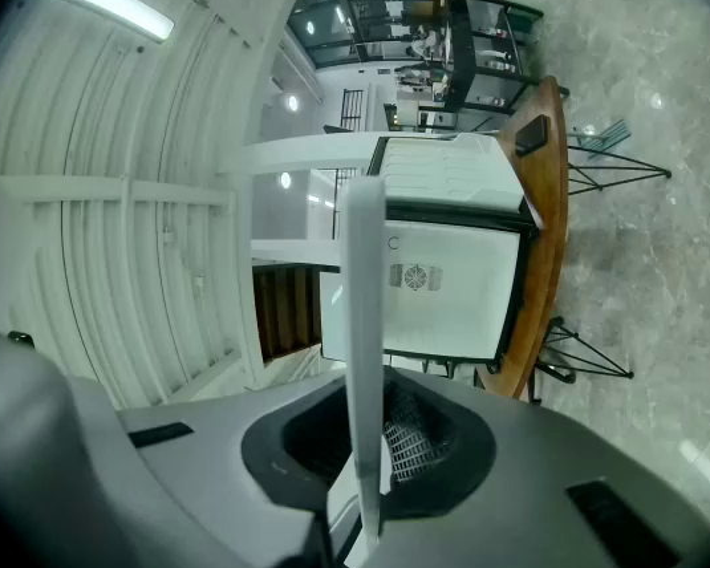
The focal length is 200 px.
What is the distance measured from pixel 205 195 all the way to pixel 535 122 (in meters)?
2.132

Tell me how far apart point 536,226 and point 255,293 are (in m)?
2.443

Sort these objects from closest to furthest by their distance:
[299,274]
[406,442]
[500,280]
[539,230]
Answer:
[406,442] → [539,230] → [500,280] → [299,274]

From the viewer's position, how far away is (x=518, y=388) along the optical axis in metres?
0.427

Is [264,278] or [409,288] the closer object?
[409,288]

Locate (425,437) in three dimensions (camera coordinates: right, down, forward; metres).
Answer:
(0.028, 0.064, 0.070)

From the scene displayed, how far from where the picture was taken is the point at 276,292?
8.275 ft

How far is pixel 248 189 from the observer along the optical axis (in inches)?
68.05

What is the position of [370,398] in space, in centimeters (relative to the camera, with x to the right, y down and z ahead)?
(0.5, 3.9, 6.4)

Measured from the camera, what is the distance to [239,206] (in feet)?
5.512

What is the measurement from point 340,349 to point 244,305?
4.037 feet

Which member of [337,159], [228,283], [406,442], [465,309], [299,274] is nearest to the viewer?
[406,442]

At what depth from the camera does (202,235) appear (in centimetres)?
161.5

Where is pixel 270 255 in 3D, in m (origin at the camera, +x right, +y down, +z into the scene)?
(-0.975, -0.315, 2.204)

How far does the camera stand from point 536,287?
396 mm

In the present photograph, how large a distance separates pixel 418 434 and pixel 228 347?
2.540m

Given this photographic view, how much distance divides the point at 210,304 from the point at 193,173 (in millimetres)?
1243

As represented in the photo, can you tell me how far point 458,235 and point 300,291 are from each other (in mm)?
2293

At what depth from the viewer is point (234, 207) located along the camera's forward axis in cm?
164.9

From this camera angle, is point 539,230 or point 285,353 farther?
point 285,353

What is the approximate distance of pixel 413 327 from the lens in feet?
2.536

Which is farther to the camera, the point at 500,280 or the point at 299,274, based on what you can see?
the point at 299,274

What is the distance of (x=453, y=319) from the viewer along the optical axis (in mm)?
721
